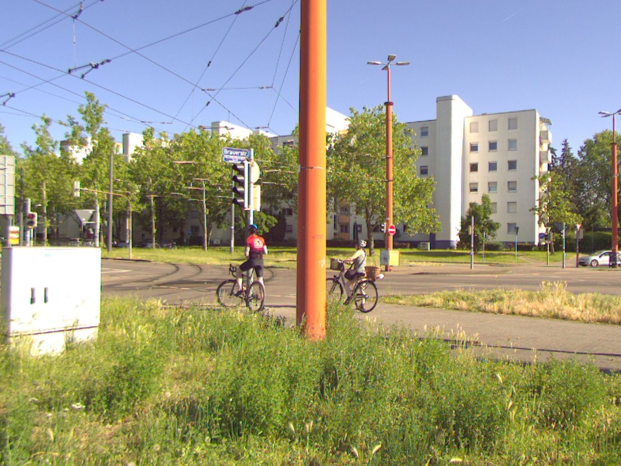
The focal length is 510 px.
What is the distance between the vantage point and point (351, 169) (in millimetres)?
51712

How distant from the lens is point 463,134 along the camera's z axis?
72.7 m

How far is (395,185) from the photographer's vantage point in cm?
5181

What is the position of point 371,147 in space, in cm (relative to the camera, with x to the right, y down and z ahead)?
(637, -860, 5332)

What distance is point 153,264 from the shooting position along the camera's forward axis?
33224 mm

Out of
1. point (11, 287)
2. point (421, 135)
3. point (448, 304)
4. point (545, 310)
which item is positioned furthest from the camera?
point (421, 135)

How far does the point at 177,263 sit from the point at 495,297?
2636cm

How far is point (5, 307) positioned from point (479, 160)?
234ft

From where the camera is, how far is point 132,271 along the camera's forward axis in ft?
88.5

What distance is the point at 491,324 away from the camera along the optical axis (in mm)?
9474

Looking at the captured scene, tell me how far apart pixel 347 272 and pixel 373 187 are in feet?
130

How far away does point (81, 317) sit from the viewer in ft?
24.1

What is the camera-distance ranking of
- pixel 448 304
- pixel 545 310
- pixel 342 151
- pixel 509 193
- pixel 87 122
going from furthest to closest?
pixel 509 193
pixel 342 151
pixel 87 122
pixel 448 304
pixel 545 310

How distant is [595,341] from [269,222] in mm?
70404

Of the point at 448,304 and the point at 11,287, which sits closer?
the point at 11,287

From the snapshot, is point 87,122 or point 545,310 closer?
point 545,310

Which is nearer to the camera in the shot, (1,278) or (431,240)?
(1,278)

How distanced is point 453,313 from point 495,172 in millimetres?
64293

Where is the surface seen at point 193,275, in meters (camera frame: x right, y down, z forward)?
(-5.49, 1.93, 24.63)

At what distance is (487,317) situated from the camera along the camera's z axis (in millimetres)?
10105

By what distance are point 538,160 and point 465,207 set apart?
520 inches

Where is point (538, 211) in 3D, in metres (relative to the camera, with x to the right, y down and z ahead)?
(26.24, -2.33, 57.73)

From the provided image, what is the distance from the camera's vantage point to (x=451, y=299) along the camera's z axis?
503 inches
